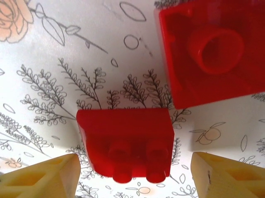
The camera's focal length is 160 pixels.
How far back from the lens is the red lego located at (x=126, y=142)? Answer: ~0.072 m
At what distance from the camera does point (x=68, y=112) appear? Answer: ~0.087 m
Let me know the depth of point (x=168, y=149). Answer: ~0.074 m
